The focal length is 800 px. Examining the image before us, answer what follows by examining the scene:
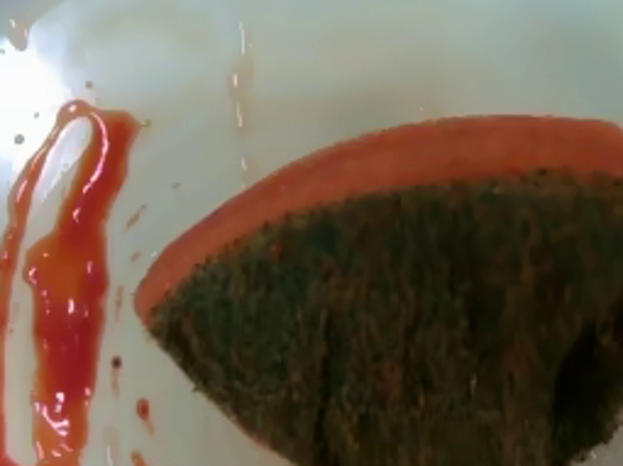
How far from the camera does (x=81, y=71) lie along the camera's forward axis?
128mm

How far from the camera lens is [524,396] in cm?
7.4

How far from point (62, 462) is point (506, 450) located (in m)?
0.083

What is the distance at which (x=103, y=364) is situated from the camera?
131 mm

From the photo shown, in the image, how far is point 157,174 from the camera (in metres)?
0.129

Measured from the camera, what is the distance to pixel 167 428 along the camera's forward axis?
13.1cm

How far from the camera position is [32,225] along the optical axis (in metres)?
0.130

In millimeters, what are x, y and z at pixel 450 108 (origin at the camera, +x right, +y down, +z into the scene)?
(22, -20, 125)

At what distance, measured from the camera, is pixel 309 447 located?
0.081m

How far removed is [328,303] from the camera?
7.9 centimetres

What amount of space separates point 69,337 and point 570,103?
0.086 metres

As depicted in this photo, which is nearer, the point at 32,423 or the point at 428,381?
the point at 428,381

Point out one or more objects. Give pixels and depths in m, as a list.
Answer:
- green-and-orange sponge (431, 333): 0.075 m

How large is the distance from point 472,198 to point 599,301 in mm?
17

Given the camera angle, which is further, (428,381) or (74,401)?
(74,401)

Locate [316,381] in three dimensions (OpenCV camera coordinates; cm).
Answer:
(0.1, 1.5, 7.9)
